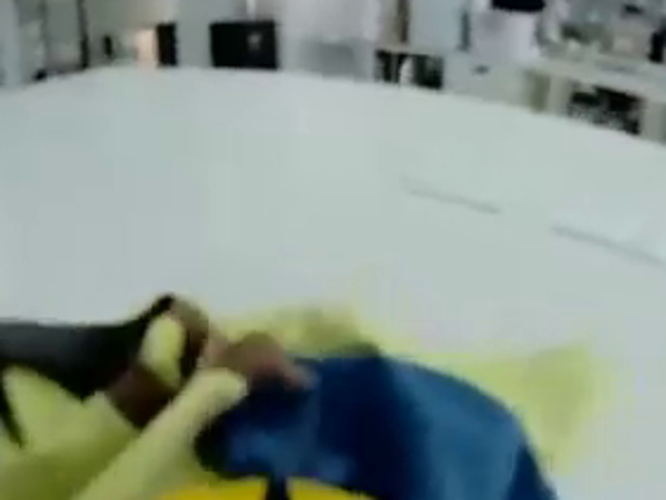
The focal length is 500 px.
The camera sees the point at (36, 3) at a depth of 4.653m.
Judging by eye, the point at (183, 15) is 2.962m from the camera.
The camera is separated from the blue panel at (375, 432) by 0.171m.
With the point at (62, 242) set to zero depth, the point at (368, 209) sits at 0.078m.
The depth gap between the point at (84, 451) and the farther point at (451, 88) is 2.213m.
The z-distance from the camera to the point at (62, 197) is 0.483m.
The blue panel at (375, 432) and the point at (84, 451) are 0.109m apart.
